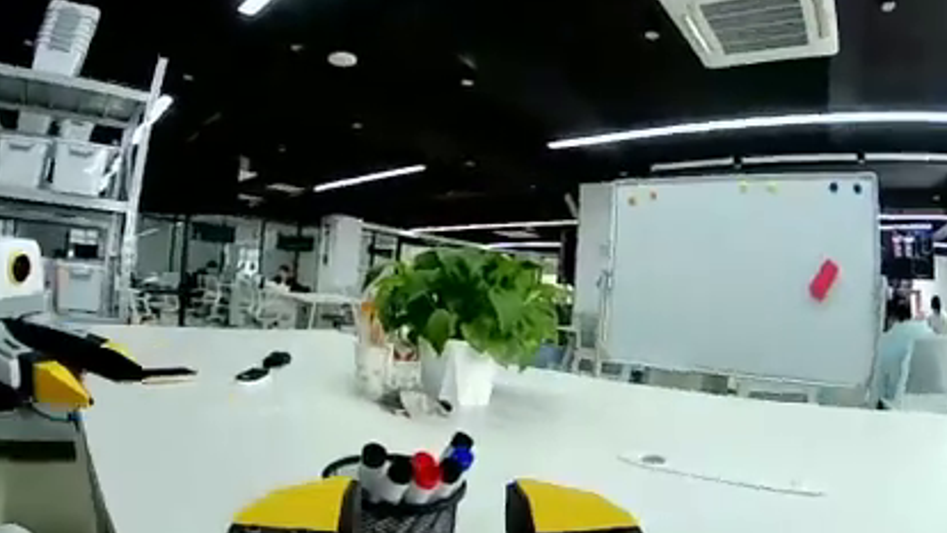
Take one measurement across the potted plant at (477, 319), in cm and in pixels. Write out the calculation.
Physical size: about 24.6 cm
Endpoints: (430, 253), (510, 365)
Size in pixels = sqrt((510 - 430)^2 + (365 - 253)^2) = 138 px
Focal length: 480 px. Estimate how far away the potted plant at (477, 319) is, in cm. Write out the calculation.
Depth = focal length * physical size / size in pixels = 480 * 24.6 / 138 = 85.6 cm
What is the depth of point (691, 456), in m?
0.567
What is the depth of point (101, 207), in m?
1.917
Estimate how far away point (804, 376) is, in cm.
99.4
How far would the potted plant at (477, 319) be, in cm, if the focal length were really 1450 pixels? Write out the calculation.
Depth = focal length * physical size / size in pixels = 1450 * 24.6 / 138 = 258.5 cm
